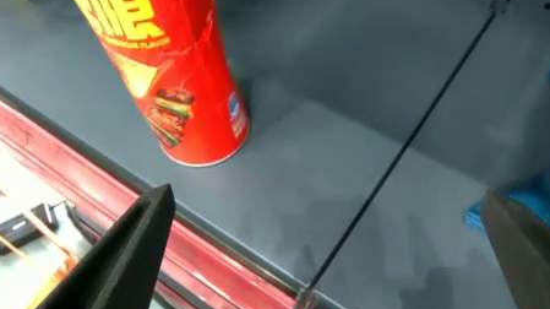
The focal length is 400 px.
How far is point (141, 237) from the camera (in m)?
0.097
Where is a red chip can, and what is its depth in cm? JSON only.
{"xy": [154, 27], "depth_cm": 17.9}
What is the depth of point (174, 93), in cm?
21.8
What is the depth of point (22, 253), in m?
1.161
